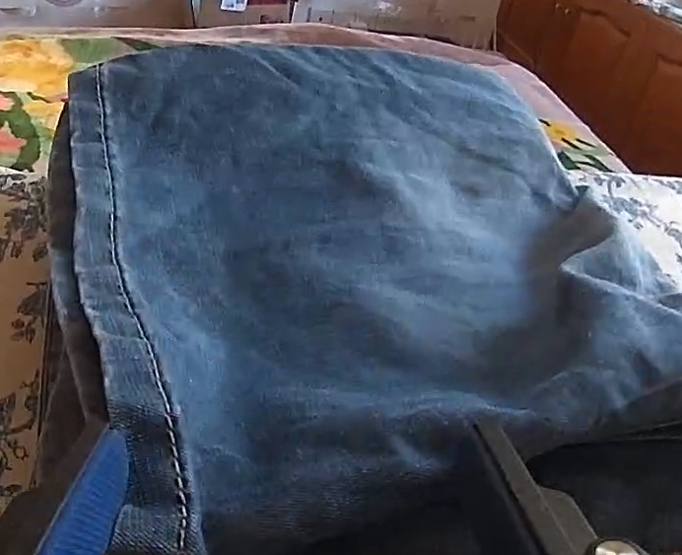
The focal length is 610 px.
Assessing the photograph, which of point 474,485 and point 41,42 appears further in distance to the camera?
point 41,42

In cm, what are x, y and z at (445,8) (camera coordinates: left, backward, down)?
(-38.1, -198.4, -94.3)

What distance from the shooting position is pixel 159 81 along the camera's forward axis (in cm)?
22.1

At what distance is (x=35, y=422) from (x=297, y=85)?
0.536 feet

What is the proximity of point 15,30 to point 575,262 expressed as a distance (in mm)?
1212

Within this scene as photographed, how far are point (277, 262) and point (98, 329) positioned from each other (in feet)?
0.205

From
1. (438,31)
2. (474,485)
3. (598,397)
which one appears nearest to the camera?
(474,485)

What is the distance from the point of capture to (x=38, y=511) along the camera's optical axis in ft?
0.255

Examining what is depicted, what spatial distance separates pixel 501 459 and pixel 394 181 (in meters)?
0.142

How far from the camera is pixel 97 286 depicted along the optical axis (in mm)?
148

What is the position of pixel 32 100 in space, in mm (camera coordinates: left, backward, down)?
(490, -861, -289)

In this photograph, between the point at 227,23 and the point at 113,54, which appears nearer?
the point at 113,54

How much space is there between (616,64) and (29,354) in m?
1.804

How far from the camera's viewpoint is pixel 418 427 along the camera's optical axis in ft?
0.459

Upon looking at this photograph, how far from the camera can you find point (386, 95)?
0.842ft

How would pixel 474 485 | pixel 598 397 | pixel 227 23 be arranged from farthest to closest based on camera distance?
pixel 227 23, pixel 598 397, pixel 474 485

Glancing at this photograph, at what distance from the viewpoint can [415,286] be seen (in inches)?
7.41

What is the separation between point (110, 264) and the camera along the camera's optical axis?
0.156 metres

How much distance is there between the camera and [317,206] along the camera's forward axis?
8.09 inches

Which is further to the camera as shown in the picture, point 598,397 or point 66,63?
point 66,63

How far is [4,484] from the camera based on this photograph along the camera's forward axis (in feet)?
0.536

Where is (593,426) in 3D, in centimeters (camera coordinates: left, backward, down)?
(-6.8, -14.9, 3.9)

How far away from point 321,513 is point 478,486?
0.042 metres
